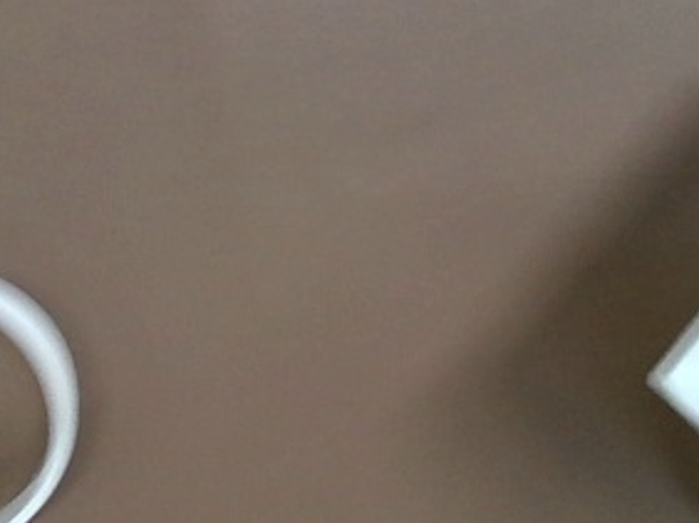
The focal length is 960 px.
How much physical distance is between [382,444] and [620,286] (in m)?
0.18

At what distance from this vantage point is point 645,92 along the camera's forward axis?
23.32 inches

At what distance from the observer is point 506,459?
24.15 inches

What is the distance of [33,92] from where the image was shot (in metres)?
0.50

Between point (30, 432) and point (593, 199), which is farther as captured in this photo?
point (593, 199)

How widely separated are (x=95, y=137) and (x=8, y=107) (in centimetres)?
4.9

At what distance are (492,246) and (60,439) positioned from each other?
273 mm

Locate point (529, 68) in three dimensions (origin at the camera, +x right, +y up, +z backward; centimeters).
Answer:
(10.4, 11.4, -57.0)

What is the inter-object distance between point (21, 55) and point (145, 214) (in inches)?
4.29

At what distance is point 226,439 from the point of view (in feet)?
1.85

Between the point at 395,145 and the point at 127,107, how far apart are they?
15.4 cm

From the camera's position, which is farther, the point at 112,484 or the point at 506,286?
the point at 506,286

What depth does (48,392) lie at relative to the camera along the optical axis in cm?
53.0

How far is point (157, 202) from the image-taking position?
52.7 cm

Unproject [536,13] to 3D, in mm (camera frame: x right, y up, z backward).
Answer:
(108, 145, -565)

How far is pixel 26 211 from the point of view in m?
0.51

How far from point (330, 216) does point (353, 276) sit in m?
0.04

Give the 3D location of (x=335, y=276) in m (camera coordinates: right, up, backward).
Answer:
(-0.009, -0.008, -0.562)

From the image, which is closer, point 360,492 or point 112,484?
point 112,484

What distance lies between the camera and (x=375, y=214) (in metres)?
0.56

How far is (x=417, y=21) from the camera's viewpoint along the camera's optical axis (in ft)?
1.79

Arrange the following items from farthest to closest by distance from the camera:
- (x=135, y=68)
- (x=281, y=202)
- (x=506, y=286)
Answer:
(x=506, y=286) > (x=281, y=202) > (x=135, y=68)

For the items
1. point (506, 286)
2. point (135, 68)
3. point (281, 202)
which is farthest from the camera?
point (506, 286)
